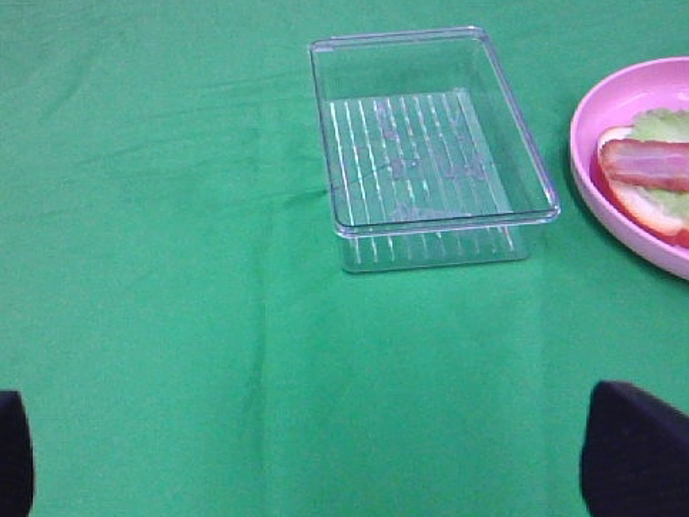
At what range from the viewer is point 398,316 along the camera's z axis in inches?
16.84

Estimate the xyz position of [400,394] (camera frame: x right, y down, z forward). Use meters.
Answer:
(0.031, 0.076, 0.395)

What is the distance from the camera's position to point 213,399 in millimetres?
391

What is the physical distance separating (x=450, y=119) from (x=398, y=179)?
0.251ft

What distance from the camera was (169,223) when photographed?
47.1 centimetres

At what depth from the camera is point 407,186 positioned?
19.48 inches

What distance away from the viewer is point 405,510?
14.03 inches

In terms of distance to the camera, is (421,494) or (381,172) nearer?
(421,494)

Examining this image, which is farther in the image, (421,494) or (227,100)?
(227,100)

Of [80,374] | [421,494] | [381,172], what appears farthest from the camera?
[381,172]

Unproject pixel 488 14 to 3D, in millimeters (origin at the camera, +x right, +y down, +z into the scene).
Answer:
(126, -213, 627)

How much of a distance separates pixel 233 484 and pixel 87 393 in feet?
0.33

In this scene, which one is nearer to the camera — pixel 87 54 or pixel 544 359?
pixel 544 359

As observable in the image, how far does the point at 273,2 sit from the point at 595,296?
39.0 cm

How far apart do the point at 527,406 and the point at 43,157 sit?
0.37 m

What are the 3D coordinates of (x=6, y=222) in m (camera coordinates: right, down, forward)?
(-0.230, -0.025, 0.469)

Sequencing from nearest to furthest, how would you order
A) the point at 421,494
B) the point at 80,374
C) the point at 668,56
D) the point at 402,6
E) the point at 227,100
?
1. the point at 421,494
2. the point at 80,374
3. the point at 227,100
4. the point at 668,56
5. the point at 402,6

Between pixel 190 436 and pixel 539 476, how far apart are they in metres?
0.18

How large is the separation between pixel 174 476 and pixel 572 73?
0.43 meters

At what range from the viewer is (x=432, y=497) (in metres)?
0.36

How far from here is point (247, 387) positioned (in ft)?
1.30

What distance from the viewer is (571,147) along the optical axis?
0.48 meters

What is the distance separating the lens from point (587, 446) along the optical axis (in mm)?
124
